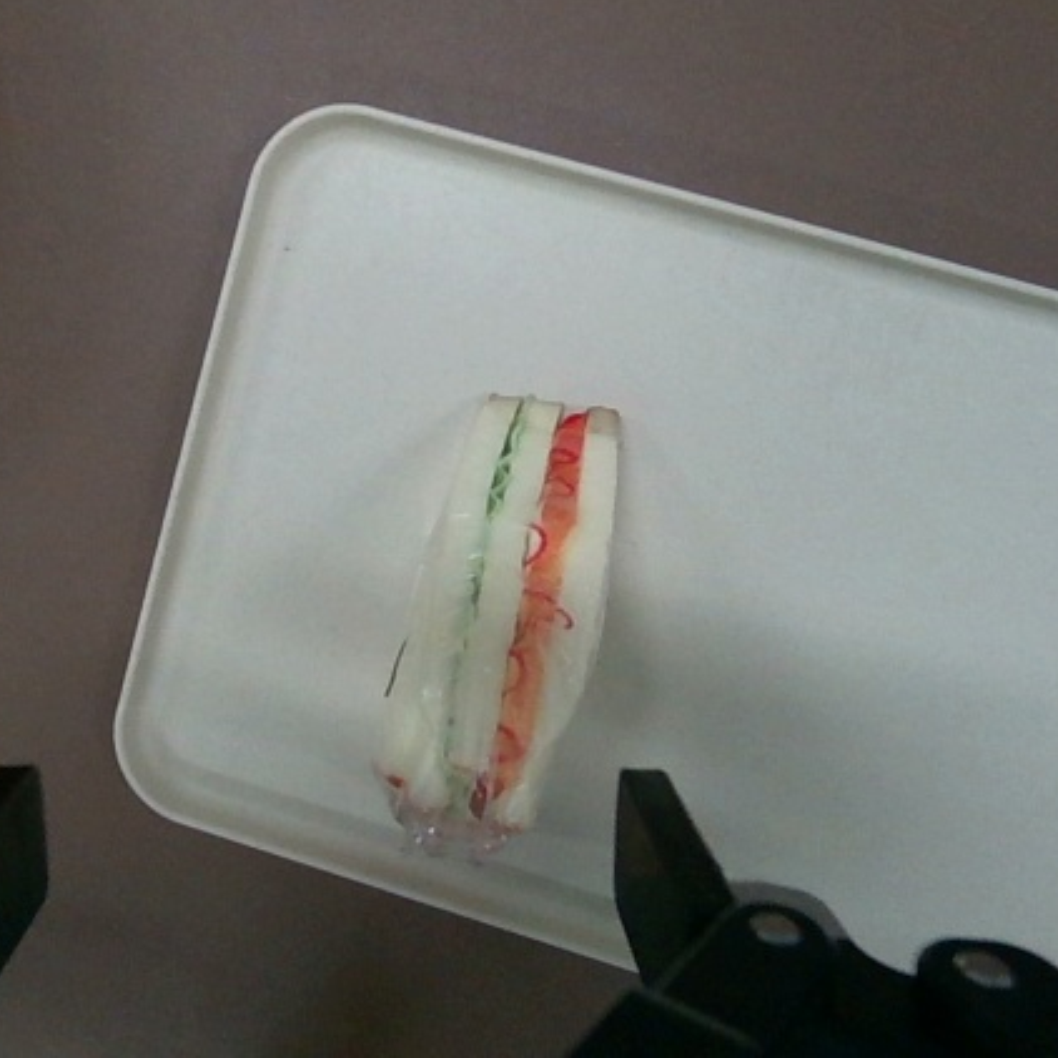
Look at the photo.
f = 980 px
After mirroring the image left-to-right, is the cream tray at column 858, row 482 on the right or left side? Left
If a spotlight crossed the photo starting at the right edge, would it light the cream tray at column 858, row 482 before or after lighting the centre? Before
